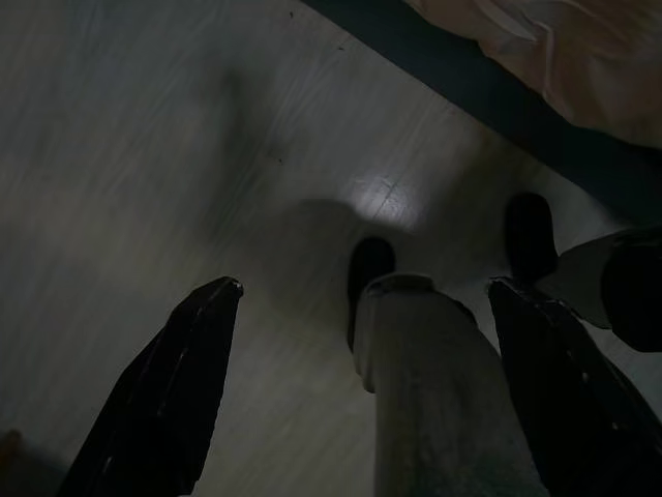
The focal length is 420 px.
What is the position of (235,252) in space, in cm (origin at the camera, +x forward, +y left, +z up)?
(61.8, 14.6, -0.7)

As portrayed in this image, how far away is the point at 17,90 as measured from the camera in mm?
590

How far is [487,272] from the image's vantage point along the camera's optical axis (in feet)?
2.04

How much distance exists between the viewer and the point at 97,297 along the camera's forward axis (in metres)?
0.63

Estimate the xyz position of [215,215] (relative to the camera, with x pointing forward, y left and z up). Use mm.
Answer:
(611, 173, 45)

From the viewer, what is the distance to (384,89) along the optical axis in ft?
1.91

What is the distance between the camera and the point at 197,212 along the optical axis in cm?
61.1

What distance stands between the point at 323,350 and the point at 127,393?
0.58m

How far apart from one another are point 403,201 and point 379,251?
79 millimetres

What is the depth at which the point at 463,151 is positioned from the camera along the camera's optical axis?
23.44 inches

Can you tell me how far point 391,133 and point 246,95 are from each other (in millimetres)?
208

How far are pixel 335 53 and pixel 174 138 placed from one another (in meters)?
0.25

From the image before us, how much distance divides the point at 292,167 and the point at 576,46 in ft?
1.29

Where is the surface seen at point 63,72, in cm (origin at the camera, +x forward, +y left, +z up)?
(58.5, 37.9, 24.3)

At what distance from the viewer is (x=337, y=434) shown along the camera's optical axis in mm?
648

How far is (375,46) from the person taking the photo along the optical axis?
57.0cm

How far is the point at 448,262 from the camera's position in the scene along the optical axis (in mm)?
613

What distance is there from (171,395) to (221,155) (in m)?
0.57
